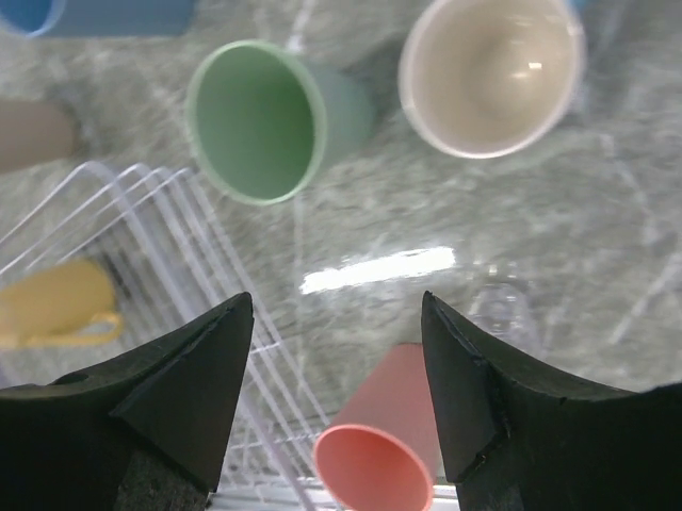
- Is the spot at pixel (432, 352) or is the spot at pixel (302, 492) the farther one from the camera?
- the spot at pixel (302, 492)
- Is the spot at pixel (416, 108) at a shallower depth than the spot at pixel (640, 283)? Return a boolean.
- true
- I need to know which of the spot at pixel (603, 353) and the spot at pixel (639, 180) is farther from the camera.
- the spot at pixel (603, 353)
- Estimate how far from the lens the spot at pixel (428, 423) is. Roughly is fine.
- approx. 29 cm
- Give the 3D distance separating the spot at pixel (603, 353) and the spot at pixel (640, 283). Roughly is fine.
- approx. 6 cm
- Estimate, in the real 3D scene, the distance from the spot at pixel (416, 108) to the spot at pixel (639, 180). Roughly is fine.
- approx. 17 cm
